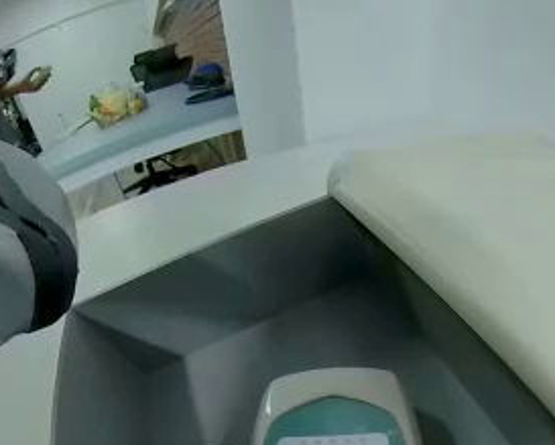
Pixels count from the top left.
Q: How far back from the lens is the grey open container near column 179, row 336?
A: 142 millimeters
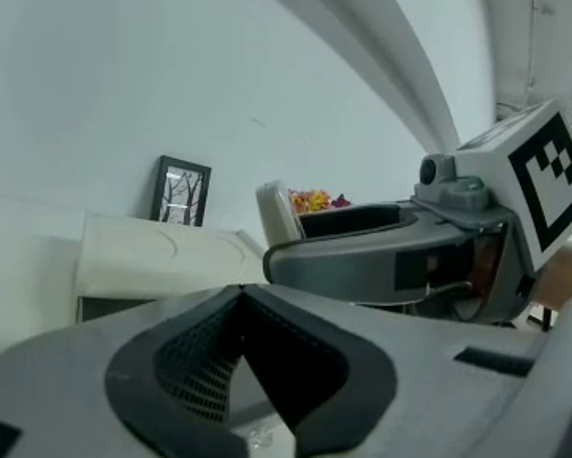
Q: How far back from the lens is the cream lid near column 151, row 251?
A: 248 millimeters
